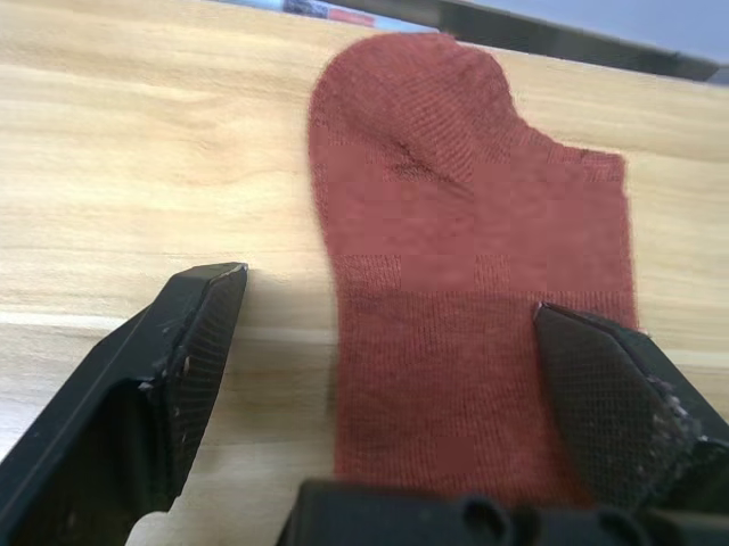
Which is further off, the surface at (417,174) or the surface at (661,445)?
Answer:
the surface at (417,174)
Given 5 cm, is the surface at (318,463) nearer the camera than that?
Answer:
no
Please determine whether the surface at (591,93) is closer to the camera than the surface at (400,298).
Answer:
no
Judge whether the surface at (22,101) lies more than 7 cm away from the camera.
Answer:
yes
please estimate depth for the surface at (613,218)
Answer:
12.5 cm
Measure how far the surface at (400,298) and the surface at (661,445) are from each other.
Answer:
5.7 cm
